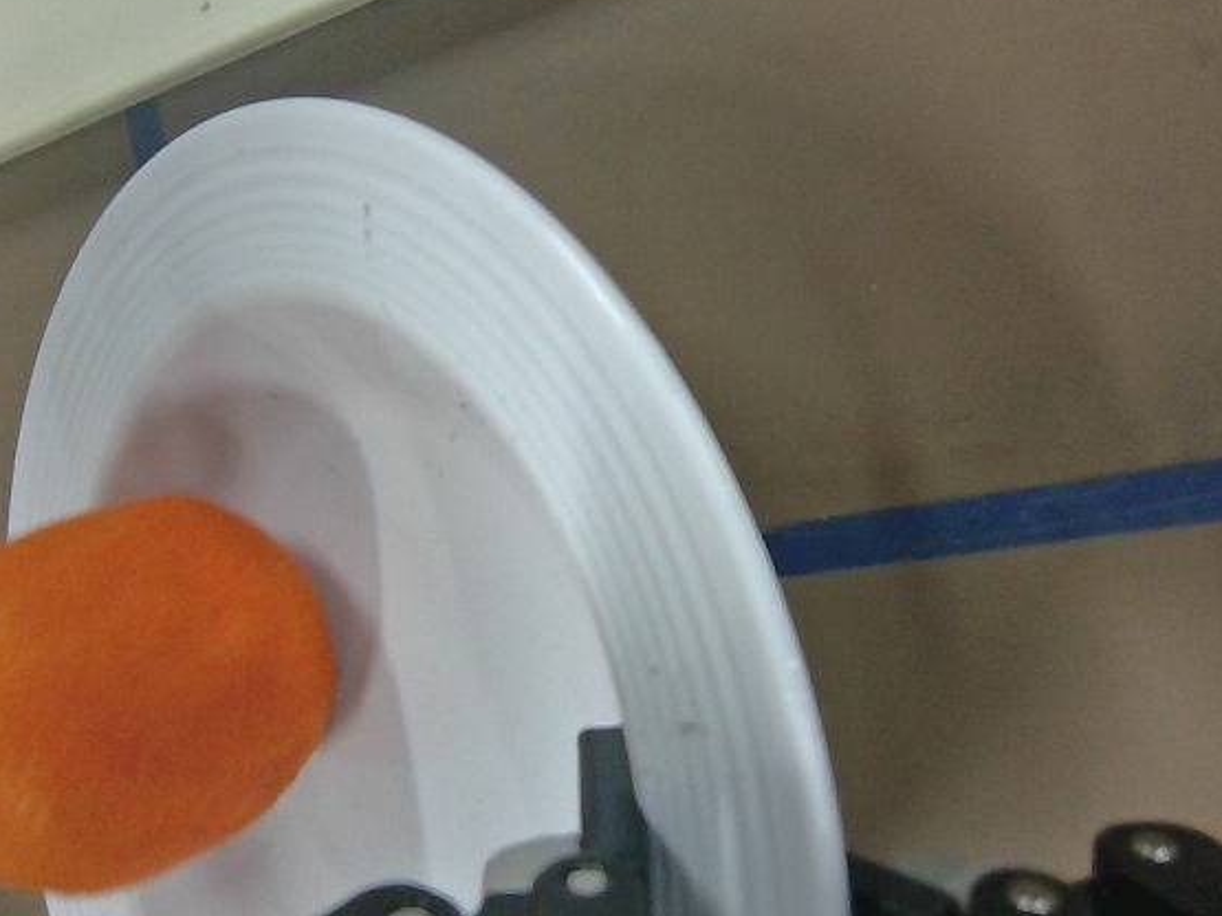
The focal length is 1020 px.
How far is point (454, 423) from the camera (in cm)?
17.3
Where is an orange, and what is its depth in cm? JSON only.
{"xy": [115, 679], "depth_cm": 18.8}
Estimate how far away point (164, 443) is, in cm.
20.8
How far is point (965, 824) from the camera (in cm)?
18.0
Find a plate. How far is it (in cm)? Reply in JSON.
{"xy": [322, 326], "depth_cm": 17.4}
